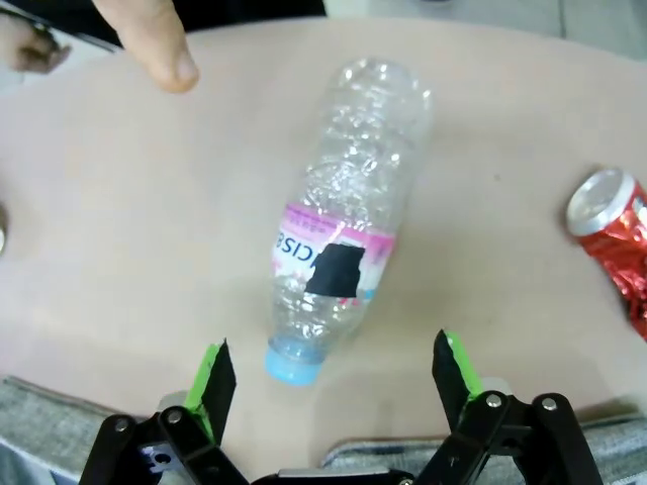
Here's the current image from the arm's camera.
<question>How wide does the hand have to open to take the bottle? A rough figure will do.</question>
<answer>Approximately 0.05 m.</answer>
